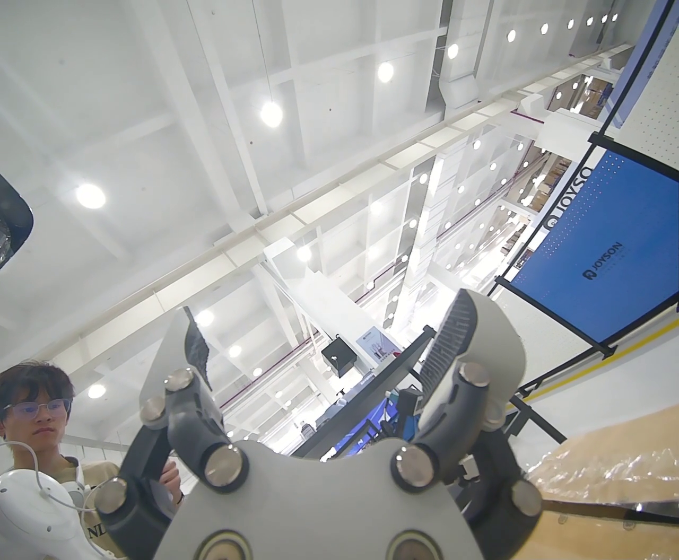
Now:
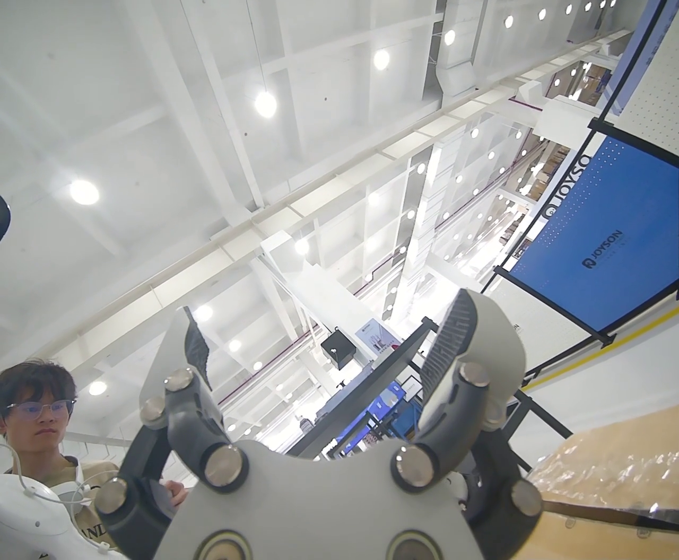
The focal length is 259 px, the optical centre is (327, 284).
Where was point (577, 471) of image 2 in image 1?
[570, 472]
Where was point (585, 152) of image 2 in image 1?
[586, 165]
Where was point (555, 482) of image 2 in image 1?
[549, 482]
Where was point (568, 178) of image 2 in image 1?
[570, 189]
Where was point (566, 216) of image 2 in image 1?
[566, 228]
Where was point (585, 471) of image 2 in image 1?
[577, 472]
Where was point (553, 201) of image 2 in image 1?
[554, 212]
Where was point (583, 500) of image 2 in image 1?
[575, 498]
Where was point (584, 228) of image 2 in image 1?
[585, 239]
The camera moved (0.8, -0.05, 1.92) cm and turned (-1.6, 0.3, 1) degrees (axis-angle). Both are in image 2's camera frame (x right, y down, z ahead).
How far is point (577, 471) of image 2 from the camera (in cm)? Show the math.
Match in image 1: (570, 472)
Lens distortion: too large to triangulate
Depth by eye ≈ 23.6 cm
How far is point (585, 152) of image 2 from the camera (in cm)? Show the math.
Match in image 1: (586, 165)
Lens distortion: too large to triangulate
Depth by eye ≈ 149.7 cm
